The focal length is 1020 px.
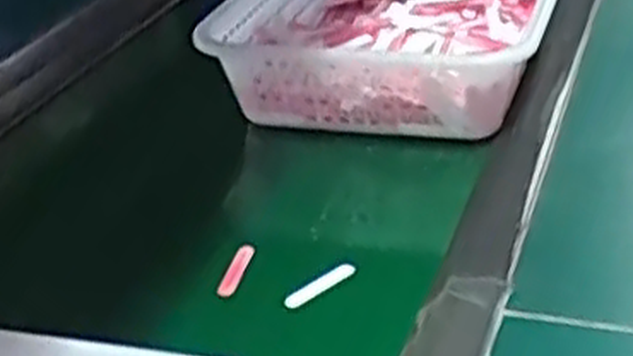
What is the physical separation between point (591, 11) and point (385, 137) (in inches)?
11.77

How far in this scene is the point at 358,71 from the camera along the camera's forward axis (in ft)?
2.459

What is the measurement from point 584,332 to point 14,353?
0.961ft

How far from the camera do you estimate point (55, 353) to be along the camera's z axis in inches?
17.97

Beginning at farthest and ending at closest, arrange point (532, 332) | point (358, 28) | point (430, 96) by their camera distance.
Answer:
point (358, 28), point (430, 96), point (532, 332)

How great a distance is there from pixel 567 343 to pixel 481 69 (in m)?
0.245

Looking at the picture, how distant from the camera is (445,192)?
2.537 feet

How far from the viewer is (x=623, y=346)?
0.539 metres

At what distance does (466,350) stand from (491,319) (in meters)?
0.029

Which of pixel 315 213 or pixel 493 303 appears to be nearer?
pixel 493 303

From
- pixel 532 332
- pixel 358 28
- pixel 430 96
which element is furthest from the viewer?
pixel 358 28

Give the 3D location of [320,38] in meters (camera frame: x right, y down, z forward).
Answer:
(0.003, -0.111, 0.804)

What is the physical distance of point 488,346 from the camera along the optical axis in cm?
54.4

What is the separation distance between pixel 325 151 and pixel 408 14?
0.151 metres

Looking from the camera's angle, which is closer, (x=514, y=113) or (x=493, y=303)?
(x=493, y=303)

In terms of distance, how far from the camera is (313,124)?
79.5cm

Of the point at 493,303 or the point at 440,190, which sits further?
the point at 440,190

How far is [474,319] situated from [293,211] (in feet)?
0.886

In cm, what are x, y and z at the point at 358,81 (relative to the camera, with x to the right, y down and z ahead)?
(3.1, -7.2, 75.6)

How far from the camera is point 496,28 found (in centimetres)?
84.7

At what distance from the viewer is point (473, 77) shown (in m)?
0.724

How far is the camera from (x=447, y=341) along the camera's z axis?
1.801 ft

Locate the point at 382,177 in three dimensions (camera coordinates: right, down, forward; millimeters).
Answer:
(51, -1, 782)
